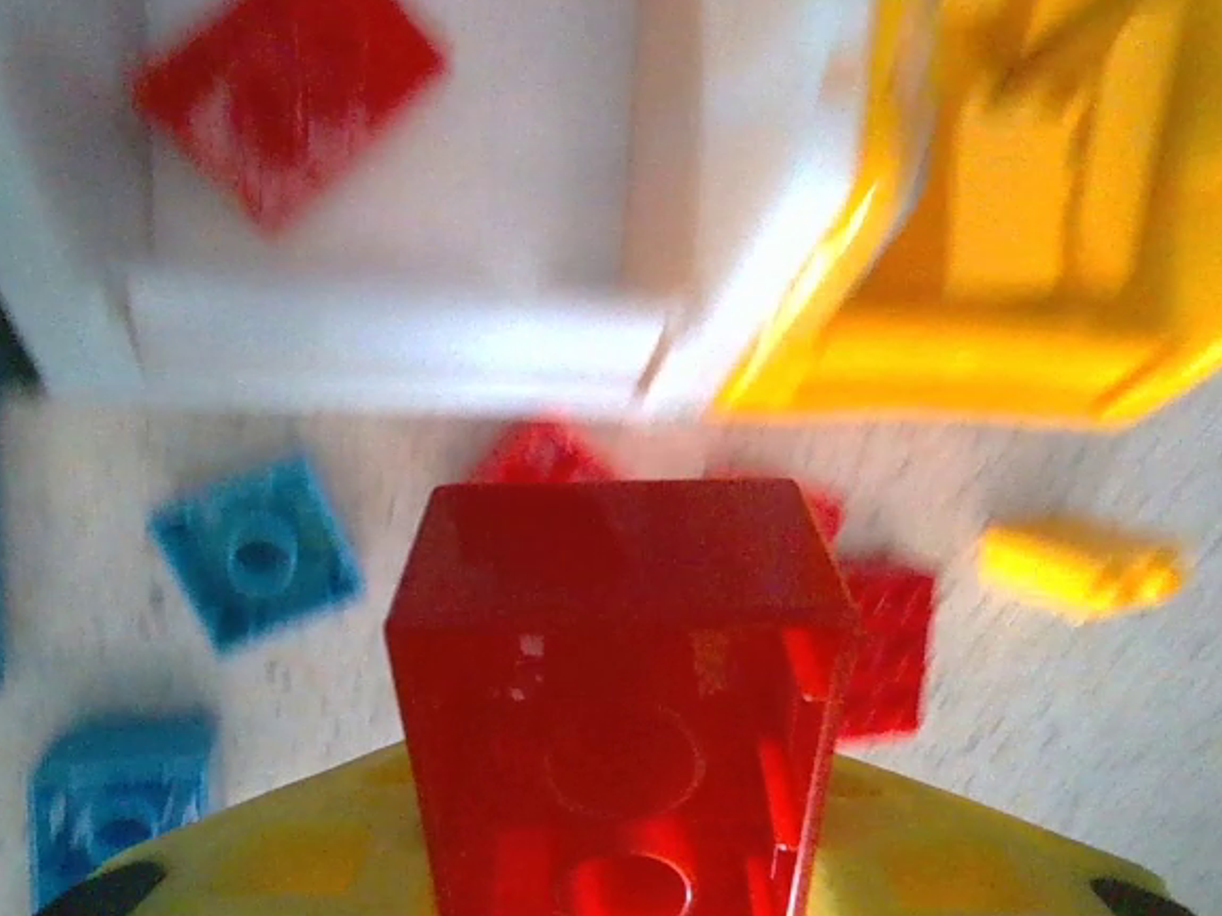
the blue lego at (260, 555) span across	3.1 cm
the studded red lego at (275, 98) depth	14.4 cm
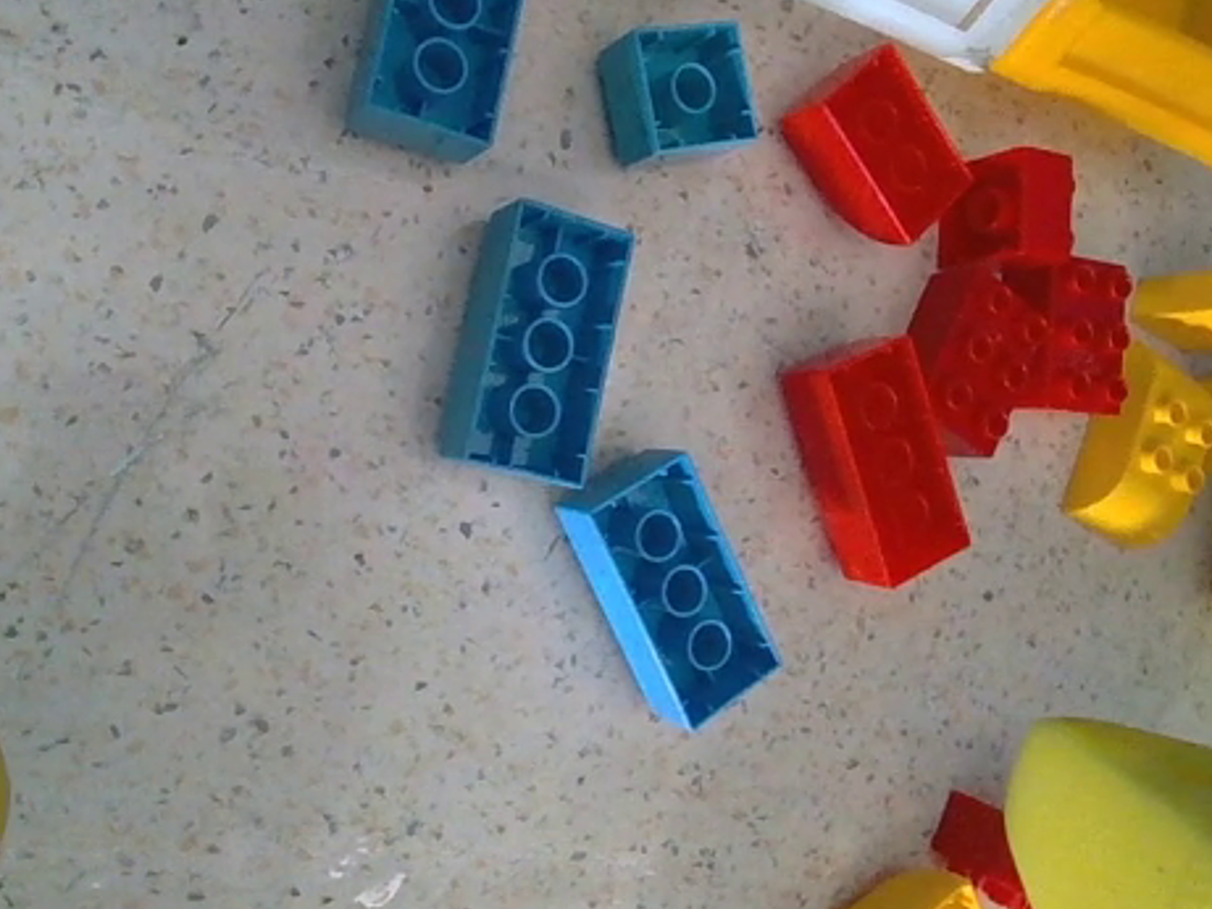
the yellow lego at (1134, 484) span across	3.7 cm
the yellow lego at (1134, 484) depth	32.0 cm
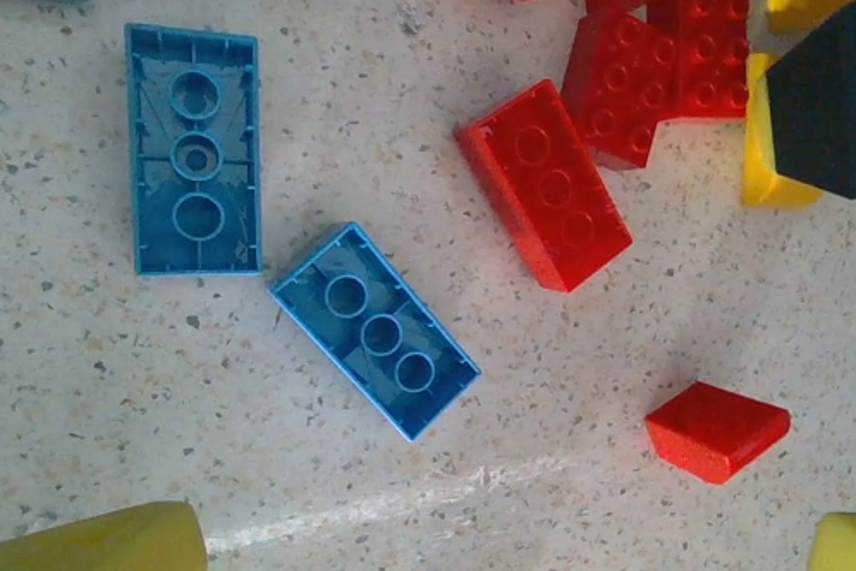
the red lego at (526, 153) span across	3.6 cm
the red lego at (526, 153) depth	21.6 cm
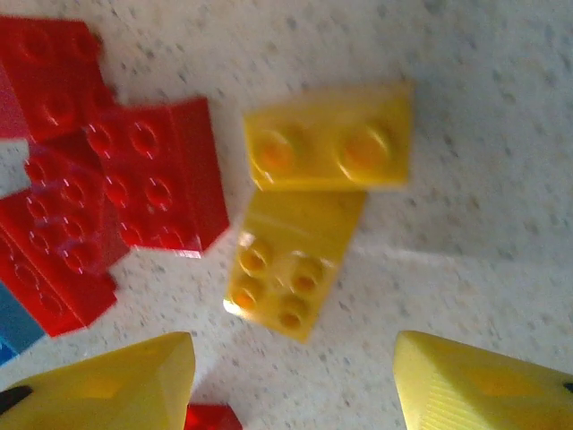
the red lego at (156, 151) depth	9.8 cm
